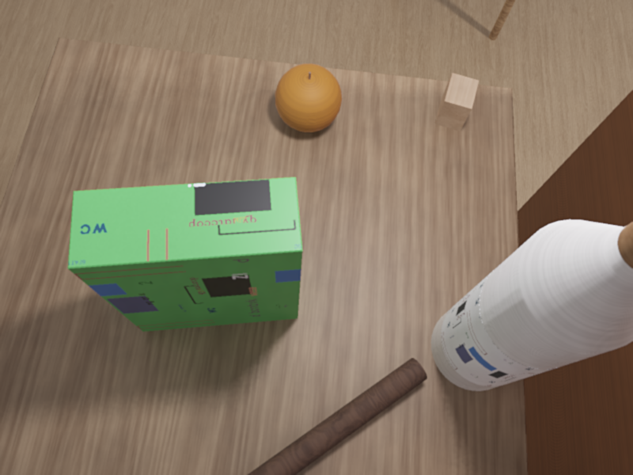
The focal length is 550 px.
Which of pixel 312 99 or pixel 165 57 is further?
pixel 165 57

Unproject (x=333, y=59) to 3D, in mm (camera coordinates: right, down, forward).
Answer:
(58, -603, 1850)

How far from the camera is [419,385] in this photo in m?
0.55

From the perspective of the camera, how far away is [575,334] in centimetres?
33.0

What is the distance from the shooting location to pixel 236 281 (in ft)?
1.41

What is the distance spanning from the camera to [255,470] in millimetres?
497

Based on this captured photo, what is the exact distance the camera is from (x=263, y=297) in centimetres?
48.0

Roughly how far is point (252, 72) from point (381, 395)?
417 mm

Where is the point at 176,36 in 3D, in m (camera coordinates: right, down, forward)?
(-0.475, -0.682, 1.854)

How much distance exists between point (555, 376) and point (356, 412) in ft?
1.44

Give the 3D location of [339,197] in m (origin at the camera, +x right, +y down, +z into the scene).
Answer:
(0.026, -0.046, 0.624)

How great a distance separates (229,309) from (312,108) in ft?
0.78

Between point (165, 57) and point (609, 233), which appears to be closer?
point (609, 233)

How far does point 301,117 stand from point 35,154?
31.0cm

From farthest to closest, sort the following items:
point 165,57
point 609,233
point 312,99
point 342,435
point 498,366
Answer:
1. point 165,57
2. point 312,99
3. point 342,435
4. point 498,366
5. point 609,233

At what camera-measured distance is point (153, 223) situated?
0.38m

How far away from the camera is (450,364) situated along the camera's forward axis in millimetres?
520

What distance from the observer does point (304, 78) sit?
59.6 centimetres

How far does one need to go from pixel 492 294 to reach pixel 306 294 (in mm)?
231

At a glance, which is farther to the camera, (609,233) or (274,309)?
(274,309)

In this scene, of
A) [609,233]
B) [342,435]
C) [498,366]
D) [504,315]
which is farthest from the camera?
[342,435]

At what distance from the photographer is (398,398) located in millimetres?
528

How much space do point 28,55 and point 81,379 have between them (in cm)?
162.7
